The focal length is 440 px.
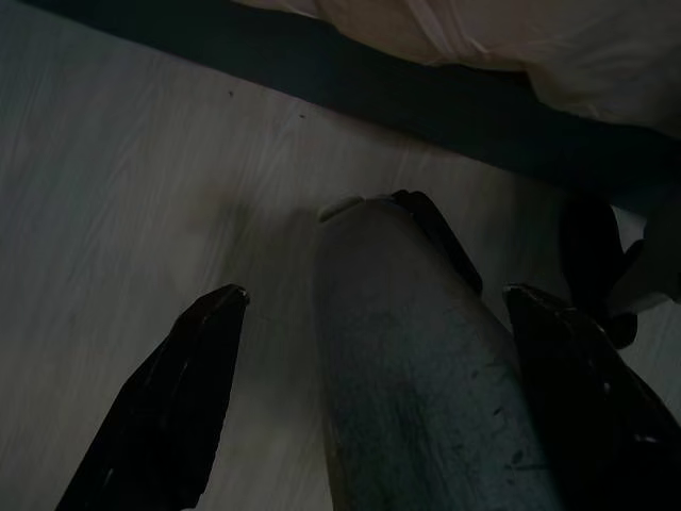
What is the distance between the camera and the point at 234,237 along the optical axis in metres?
0.558

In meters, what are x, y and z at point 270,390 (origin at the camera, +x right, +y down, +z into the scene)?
(-0.094, 0.172, 0.549)

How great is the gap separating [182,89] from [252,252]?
235 mm

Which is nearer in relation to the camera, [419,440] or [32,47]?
[419,440]

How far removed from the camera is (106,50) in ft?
1.872

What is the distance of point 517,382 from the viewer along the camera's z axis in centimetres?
10.3

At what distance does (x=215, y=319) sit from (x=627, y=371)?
0.257 ft

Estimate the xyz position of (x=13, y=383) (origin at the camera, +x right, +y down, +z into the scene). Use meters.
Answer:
(-0.421, 0.165, 0.547)

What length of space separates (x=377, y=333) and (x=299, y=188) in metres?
0.453

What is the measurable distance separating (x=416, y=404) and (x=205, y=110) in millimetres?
548

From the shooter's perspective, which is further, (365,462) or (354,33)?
(354,33)

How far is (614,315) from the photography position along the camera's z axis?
481 mm

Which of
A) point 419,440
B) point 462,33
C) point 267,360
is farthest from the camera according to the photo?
point 267,360

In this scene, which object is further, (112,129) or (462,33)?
(112,129)

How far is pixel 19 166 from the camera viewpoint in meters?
0.561

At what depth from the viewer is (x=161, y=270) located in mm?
556

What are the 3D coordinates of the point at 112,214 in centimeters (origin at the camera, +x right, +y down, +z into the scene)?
(-30.1, -5.1, 55.9)

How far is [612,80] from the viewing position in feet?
0.913

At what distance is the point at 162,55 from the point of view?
0.570m

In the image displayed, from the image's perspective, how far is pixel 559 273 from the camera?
0.566 m

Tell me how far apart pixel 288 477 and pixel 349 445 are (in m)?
0.494

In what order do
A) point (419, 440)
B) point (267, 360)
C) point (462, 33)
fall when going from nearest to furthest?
point (419, 440)
point (462, 33)
point (267, 360)

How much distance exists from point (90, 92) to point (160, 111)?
0.096 m
